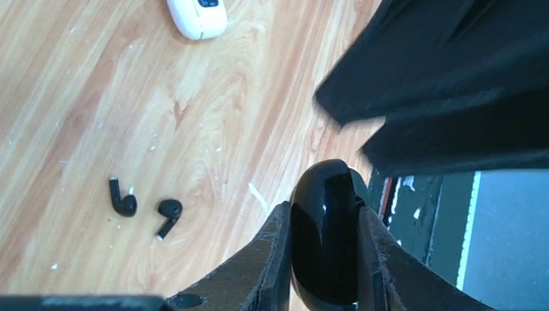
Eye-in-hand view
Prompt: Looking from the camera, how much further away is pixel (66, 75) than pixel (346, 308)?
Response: 204 mm

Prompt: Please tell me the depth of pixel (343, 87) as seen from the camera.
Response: 111 mm

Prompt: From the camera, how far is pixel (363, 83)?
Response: 108 mm

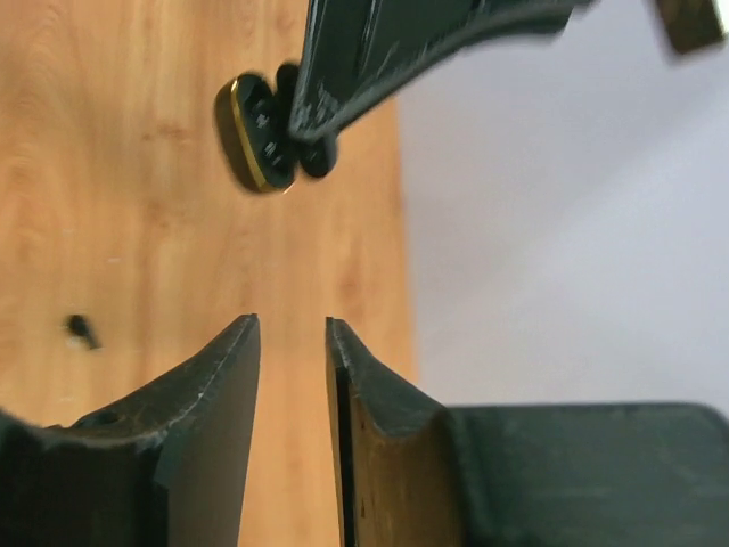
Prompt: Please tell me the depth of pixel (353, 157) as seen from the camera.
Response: 689 mm

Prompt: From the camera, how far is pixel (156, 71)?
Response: 427 mm

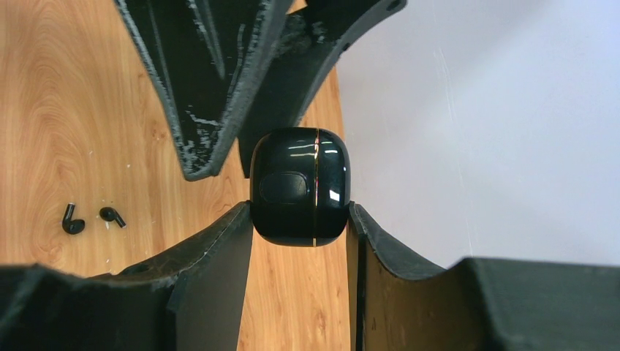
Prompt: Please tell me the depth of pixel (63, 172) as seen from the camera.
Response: 318 mm

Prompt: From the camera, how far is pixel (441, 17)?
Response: 593 mm

